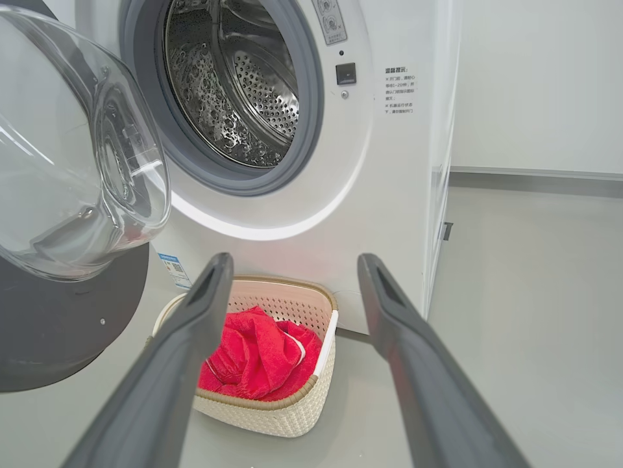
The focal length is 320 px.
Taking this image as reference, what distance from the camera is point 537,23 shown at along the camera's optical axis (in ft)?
2.68

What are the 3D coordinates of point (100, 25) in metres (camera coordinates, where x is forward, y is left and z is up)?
(0.486, 0.332, 0.331)

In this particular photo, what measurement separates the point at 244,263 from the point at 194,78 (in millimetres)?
351

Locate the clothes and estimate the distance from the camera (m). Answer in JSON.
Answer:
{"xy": [257, 358], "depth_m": 0.556}

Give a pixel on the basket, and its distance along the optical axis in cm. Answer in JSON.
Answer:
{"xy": [283, 416], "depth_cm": 45.8}

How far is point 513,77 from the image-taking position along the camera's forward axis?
89.9 centimetres

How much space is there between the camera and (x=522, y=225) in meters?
0.93

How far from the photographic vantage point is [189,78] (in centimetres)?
56.5

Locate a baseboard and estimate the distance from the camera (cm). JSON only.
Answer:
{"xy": [574, 173], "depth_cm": 98.8}

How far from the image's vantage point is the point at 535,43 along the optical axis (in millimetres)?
841

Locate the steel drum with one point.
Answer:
(237,85)

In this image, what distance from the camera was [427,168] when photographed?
0.42 m

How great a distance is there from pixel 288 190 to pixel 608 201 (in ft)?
3.17

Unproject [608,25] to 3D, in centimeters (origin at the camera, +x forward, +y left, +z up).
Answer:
(76.6, -67.1, 47.3)

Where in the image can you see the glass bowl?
(23, 143)

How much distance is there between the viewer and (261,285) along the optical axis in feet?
2.11

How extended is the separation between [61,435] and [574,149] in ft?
4.72

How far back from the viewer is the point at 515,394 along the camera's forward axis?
0.55m

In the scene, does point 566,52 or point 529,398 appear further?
point 566,52

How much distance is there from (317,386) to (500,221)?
77.2cm

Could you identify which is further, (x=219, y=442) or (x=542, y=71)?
(x=542, y=71)

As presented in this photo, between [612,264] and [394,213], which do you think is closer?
[394,213]
